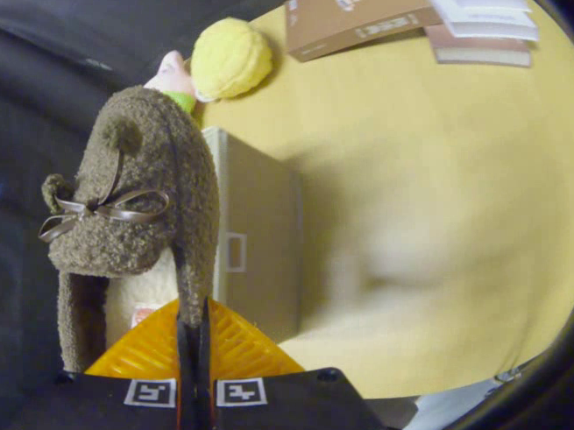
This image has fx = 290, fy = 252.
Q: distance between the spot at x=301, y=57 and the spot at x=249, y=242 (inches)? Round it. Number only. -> 15
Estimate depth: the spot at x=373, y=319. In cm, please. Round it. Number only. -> 33
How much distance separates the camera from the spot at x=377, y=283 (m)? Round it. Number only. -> 0.33
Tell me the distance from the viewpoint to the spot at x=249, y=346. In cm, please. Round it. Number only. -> 10
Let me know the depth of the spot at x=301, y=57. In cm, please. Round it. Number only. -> 43
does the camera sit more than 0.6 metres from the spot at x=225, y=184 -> no
